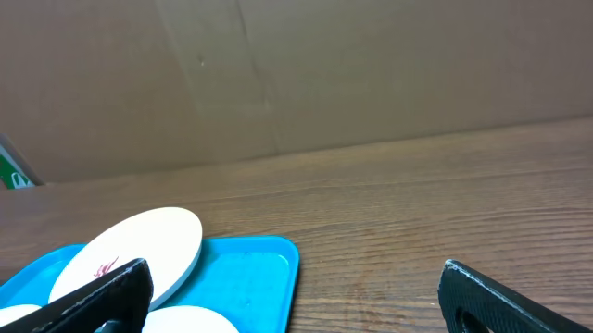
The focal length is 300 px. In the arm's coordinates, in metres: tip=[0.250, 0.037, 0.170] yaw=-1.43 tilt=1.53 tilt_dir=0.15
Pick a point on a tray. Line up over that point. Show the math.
Tray: at (239, 283)
Going straight down, the gripper lands: below the picture
Error right in the picture ≈ -0.102 m
Error up in the picture ≈ 0.176 m
Picture right, in the arm's axes = (cos(yaw), sin(yaw)) = (cos(-1.43), sin(-1.43)) = (0.140, -0.990)
Picture up, in the arm's axes = (-sin(yaw), cos(yaw)) = (0.990, 0.140)
Move = error right · picture right + error up · picture up = -0.102 · (0.140, -0.990) + 0.176 · (0.990, 0.140) = (0.160, 0.126) m
Target = tip + move = (0.250, 0.037) + (0.160, 0.126) = (0.410, 0.163) m
Distance to move = √(0.160² + 0.126²) = 0.204 m
Lined up already (within 0.02 m)? 0.204 ≥ 0.02, so no
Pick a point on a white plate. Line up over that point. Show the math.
White plate: at (157, 236)
Going straight down, the gripper lands: below the picture
Error right in the picture ≈ -0.237 m
Error up in the picture ≈ 0.270 m
Picture right, in the arm's axes = (cos(yaw), sin(yaw)) = (cos(-1.43), sin(-1.43)) = (0.140, -0.990)
Picture up, in the arm's axes = (-sin(yaw), cos(yaw)) = (0.990, 0.140)
Move = error right · picture right + error up · picture up = -0.237 · (0.140, -0.990) + 0.270 · (0.990, 0.140) = (0.234, 0.272) m
Target = tip + move = (0.250, 0.037) + (0.234, 0.272) = (0.484, 0.309) m
Distance to move = √(0.234² + 0.272²) = 0.359 m
Lined up already (within 0.02 m)? 0.359 ≥ 0.02, so no
